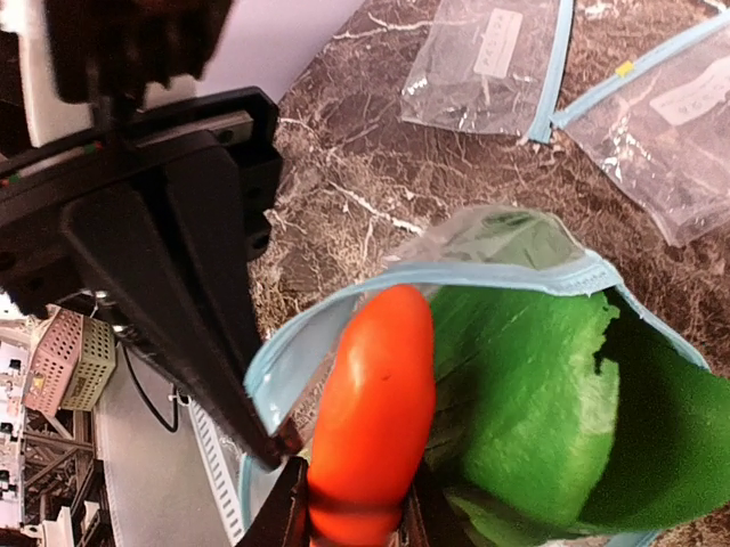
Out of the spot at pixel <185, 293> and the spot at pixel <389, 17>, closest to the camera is the spot at pixel <185, 293>.
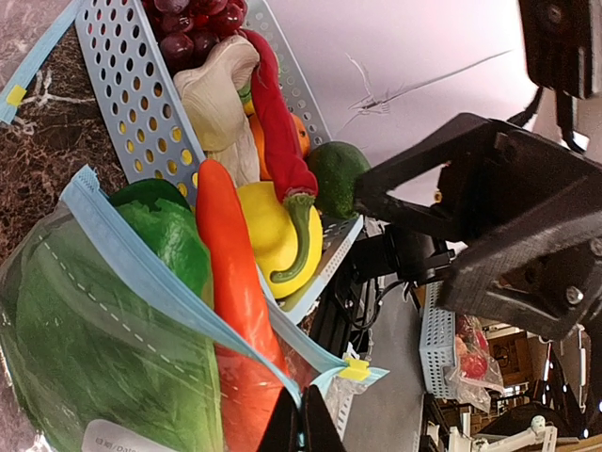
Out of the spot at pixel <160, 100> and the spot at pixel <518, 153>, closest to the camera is the spot at pixel <518, 153>.
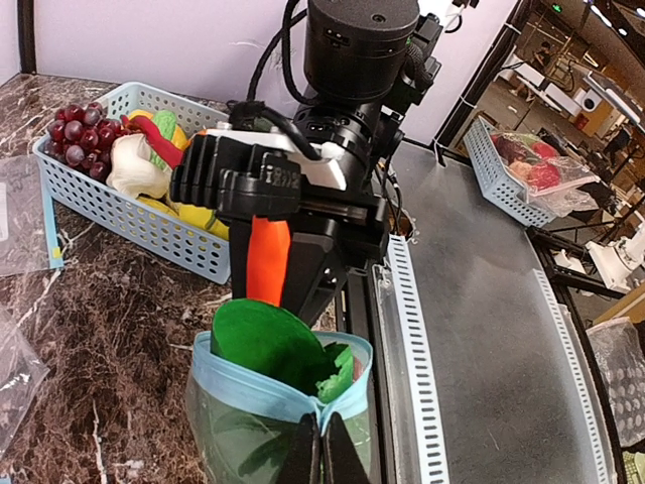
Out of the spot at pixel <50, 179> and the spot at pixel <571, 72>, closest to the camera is the spot at pixel <50, 179>.
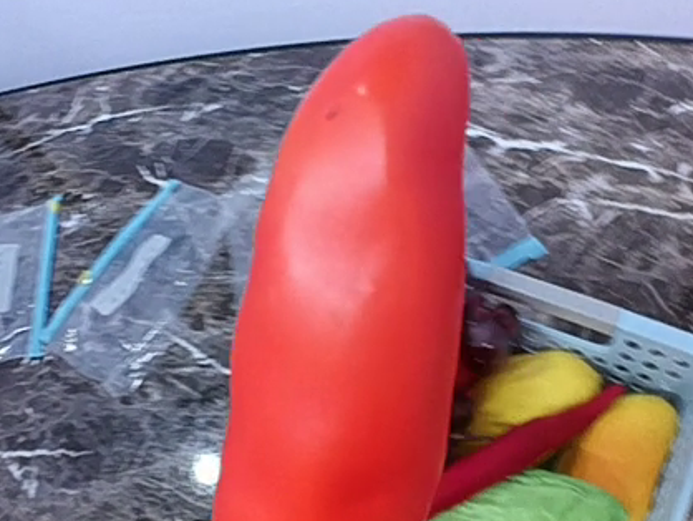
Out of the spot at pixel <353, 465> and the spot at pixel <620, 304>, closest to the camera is the spot at pixel <353, 465>.
